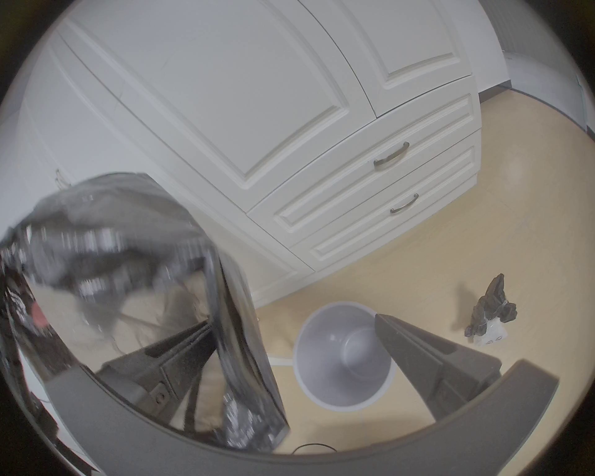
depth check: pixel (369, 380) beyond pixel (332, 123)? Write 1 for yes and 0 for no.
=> 1
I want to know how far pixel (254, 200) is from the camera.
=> 15 inches or so.
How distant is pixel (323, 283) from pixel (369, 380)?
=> 16 inches or so.
